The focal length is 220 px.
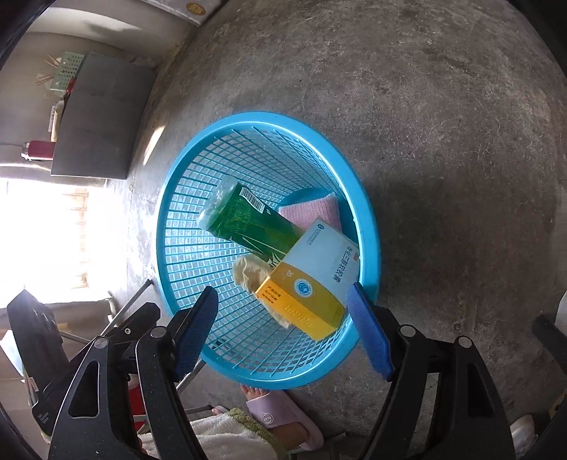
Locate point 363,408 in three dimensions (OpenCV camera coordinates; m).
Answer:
(0.179, 0.373, 0.339)

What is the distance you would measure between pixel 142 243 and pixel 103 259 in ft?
2.469

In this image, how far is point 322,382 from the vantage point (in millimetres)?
388

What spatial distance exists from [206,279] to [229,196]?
0.398ft

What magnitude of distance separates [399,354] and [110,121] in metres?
1.134

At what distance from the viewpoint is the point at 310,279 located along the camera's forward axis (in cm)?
17.4

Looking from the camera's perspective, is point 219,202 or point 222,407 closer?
point 219,202

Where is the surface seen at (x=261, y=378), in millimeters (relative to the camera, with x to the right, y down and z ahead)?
(-16, 124, 161)

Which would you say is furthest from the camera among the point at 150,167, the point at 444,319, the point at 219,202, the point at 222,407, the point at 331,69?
the point at 150,167

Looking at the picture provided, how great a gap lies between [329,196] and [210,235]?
18.5 cm

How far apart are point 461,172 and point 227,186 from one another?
348mm

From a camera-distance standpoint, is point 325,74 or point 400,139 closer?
point 400,139

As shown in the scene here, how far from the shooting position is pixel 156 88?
72.6 centimetres

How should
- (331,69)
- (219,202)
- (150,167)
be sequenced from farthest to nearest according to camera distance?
1. (150,167)
2. (331,69)
3. (219,202)

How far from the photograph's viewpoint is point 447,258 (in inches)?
10.59

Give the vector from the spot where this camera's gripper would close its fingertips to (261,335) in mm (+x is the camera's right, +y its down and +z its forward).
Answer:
(-22, 77, 101)

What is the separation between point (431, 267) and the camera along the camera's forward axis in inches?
11.19

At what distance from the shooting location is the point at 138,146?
0.769 meters

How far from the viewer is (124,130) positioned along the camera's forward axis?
0.734 m

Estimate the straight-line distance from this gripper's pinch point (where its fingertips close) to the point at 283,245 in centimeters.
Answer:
12.5

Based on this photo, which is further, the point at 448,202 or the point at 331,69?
the point at 331,69

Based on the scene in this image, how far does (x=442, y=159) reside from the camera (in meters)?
0.263

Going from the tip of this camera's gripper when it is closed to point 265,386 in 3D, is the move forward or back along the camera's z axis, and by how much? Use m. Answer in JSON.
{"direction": "forward", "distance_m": 0.027}

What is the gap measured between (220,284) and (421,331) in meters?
0.334

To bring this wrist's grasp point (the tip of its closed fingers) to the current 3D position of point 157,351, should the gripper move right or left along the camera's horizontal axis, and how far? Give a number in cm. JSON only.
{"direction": "left", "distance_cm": 4.3}

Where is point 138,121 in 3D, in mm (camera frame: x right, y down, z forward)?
(-669, -538, 775)

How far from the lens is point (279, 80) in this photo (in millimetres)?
404
